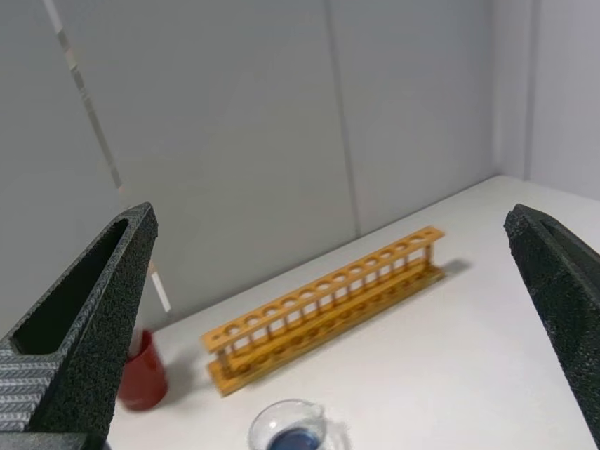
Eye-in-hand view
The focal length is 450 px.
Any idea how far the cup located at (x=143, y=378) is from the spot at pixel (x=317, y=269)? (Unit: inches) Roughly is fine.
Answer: approximately 14 inches
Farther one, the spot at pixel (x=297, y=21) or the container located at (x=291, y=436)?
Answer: the spot at pixel (x=297, y=21)
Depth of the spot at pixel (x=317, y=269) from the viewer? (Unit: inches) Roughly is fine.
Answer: approximately 33 inches
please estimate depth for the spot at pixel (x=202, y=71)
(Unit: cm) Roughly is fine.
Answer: approximately 67 centimetres
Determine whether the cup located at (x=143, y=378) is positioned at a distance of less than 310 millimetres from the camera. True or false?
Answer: false
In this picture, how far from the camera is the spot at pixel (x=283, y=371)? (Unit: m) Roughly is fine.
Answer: approximately 0.62 metres
